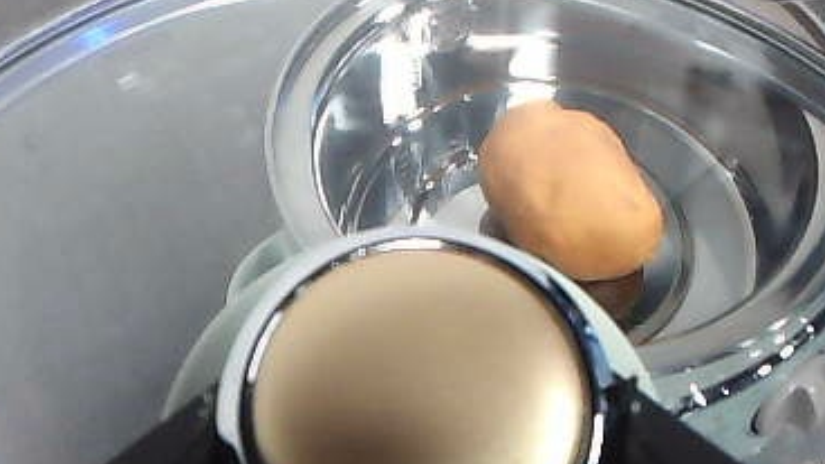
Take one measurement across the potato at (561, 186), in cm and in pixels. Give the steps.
Real size ≈ 9.3 cm
Edge pixels: (487, 135), (657, 252)
Size in the image = √((657 − 487)² + (252 − 135)²) = 206 px
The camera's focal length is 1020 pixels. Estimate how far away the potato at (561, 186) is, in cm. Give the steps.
Distance = focal length × real size / size in the image = 1020 × 9.3 / 206 = 46.0 cm
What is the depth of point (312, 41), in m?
0.424
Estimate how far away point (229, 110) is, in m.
0.602
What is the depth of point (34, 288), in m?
0.538
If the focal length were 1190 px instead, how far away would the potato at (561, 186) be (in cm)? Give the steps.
Distance = focal length × real size / size in the image = 1190 × 9.3 / 206 = 53.7 cm
